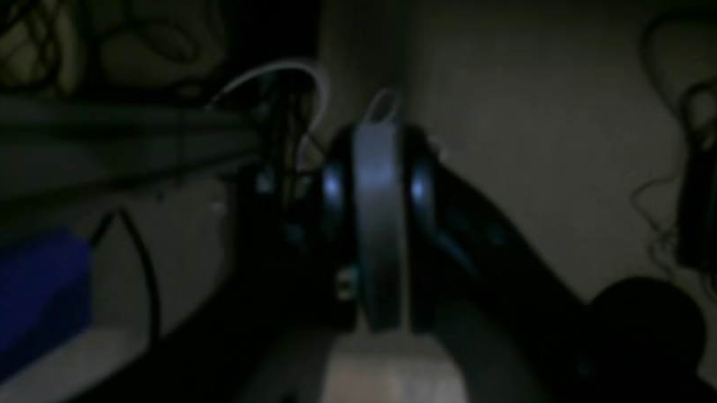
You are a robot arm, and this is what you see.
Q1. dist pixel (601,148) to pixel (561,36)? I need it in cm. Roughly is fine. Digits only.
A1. 10

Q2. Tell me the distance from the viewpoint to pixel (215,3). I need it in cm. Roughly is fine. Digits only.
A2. 36

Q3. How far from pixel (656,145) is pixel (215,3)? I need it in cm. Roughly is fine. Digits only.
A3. 36

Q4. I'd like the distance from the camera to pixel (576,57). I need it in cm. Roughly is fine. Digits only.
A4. 37

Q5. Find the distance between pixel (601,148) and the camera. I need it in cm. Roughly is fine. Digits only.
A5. 38

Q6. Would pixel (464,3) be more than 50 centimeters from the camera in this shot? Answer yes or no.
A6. No

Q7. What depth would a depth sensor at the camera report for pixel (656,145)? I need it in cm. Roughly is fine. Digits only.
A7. 38

